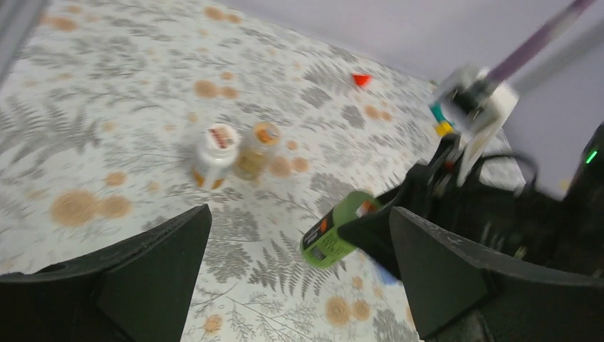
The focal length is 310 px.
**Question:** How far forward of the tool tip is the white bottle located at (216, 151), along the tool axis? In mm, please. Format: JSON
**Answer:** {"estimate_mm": 169}

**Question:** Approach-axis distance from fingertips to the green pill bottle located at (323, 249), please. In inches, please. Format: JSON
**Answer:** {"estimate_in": 2.8}

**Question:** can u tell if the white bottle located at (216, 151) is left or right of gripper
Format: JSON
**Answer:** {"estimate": "left"}

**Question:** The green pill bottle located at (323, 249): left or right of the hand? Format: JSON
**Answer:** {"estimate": "right"}

